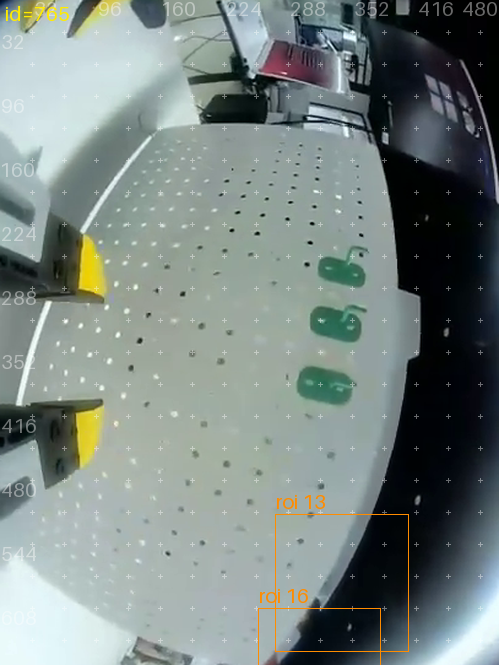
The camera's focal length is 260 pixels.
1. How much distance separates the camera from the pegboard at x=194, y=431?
Approximately 18.9 centimeters.
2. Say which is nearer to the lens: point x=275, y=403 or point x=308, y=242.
Point x=275, y=403 is closer to the camera.
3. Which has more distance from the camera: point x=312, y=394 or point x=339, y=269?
Point x=339, y=269, by depth.
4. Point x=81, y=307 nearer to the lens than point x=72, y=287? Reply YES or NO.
NO
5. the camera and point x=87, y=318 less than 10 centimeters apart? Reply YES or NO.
NO
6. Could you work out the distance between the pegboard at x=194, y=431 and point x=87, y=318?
Roughly 15.8 centimeters in a straight line.
